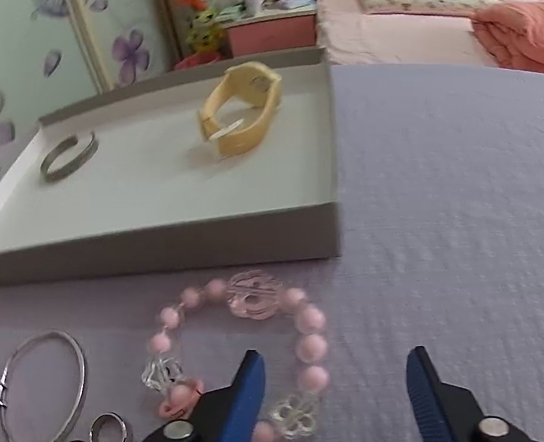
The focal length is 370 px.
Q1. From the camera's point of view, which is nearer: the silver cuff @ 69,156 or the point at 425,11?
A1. silver cuff @ 69,156

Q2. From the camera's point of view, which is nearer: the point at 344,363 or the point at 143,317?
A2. point at 344,363

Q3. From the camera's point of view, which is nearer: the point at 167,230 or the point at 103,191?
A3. point at 167,230

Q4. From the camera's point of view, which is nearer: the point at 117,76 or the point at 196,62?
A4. point at 117,76

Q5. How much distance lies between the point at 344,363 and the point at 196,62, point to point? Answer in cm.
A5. 200.1

